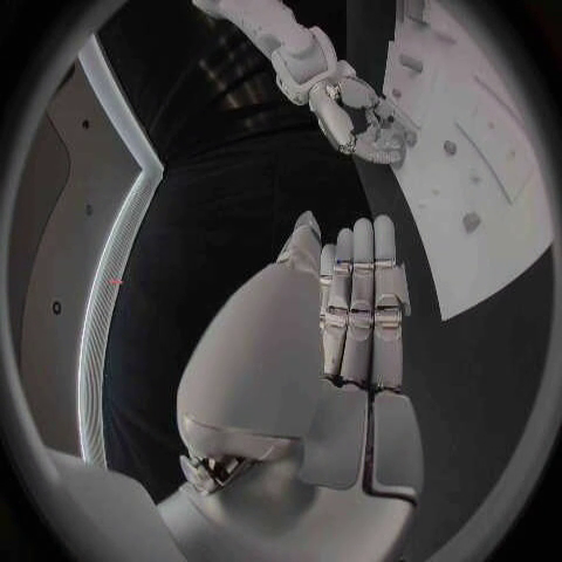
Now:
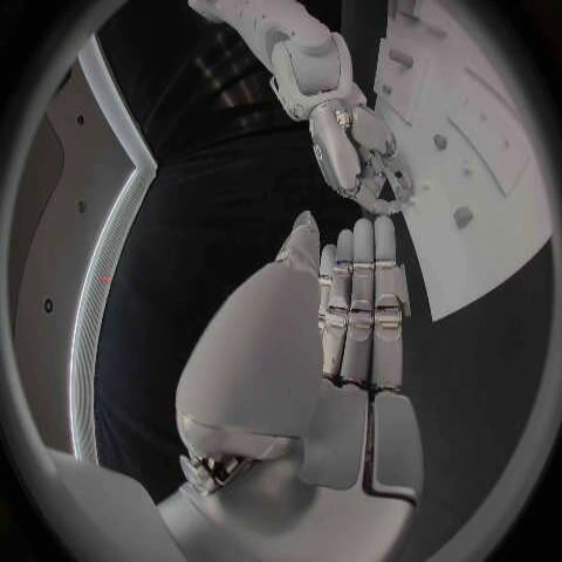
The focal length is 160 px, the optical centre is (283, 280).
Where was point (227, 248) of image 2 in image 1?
[236, 249]
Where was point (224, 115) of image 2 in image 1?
[229, 116]
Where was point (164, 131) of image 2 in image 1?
[170, 133]
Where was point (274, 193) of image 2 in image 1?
[281, 193]
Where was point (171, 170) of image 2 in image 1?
[178, 171]
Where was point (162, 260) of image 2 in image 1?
[170, 261]
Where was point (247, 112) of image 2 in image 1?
[252, 113]
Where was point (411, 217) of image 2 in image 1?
[420, 218]
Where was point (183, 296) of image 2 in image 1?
[192, 297]
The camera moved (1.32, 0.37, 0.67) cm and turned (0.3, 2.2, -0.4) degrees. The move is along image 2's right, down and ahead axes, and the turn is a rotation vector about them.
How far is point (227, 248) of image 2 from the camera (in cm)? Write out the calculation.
Same point in image 1: (236, 249)
Lens distortion: small
Without the rotation = (236, 249) rotated by (-0.3, -2.2, 0.4) degrees = (230, 249)
Disparity in x = 230 - 227 = 3 px, too small to triangulate
Depth ≈ 85.3 cm
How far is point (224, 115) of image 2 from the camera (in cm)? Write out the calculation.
Same point in image 1: (229, 116)
Lens distortion: too large to triangulate
Depth ≈ 111.2 cm
